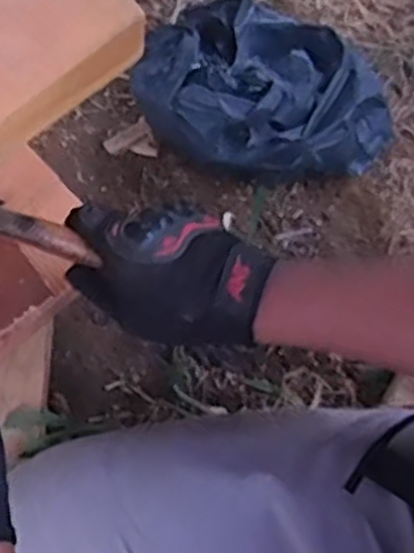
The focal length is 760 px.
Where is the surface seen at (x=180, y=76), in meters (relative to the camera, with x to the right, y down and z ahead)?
(-0.026, -0.203, 0.755)

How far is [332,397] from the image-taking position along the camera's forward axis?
0.765m

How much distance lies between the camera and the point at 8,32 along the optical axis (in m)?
0.370

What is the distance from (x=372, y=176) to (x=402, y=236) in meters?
0.067

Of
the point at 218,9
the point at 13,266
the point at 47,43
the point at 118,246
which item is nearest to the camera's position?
the point at 47,43

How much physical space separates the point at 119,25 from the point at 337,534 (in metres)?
0.333

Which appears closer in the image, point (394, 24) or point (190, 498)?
point (190, 498)

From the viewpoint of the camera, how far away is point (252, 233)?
81.0 cm

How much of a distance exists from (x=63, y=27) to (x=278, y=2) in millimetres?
602

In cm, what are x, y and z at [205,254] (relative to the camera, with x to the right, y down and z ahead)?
(-0.2, -1.6, 53.3)

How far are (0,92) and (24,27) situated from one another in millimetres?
42

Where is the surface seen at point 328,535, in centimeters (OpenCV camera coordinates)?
(7.1, 15.3, 50.8)

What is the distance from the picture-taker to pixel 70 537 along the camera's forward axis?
54.5cm

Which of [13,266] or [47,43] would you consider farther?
[13,266]

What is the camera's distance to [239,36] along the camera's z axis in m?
0.855

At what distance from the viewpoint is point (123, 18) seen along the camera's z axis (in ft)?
1.214

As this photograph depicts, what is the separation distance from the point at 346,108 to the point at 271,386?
283 mm

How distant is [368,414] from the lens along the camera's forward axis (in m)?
0.603

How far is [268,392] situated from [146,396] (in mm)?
116

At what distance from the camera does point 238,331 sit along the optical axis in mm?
524

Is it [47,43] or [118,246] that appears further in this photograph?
[118,246]

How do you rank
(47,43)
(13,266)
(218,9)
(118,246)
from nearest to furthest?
(47,43) → (118,246) → (13,266) → (218,9)

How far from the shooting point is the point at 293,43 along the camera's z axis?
81.6cm
